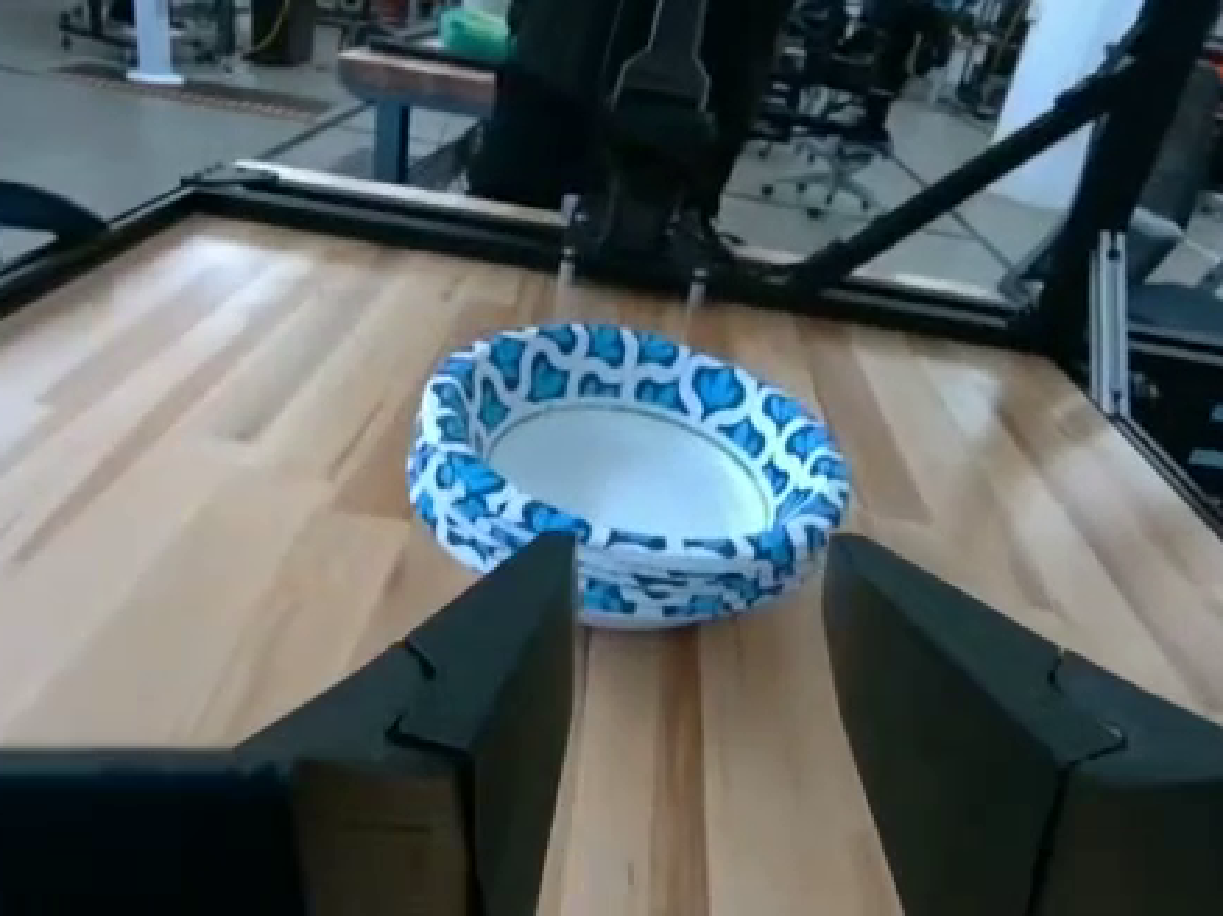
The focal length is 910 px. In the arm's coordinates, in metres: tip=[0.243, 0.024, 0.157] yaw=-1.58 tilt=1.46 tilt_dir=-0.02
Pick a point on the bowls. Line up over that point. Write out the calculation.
Bowls: at (629, 470)
Where the gripper would land: below the image
Error right in the image ≈ 0.008 m
Error up in the image ≈ 0.294 m
Image right, in the arm's axes = (cos(yaw), sin(yaw)) = (cos(-1.58), sin(-1.58)) = (-0.009, -1.000)
Image up, in the arm's axes = (-sin(yaw), cos(yaw)) = (1.000, -0.009)
Move = error right × image right + error up × image up = 0.008 × (-0.009, -1.000) + 0.294 × (1.000, -0.009) = (0.294, -0.011) m
Goal = tip + move = (0.243, 0.024) + (0.294, -0.011) = (0.537, 0.013) m
Length of the move = √(0.294² + (-0.011)²) = 0.294 m
Lined up before moving (within 0.02 m)? 0.294 ≥ 0.02, so no
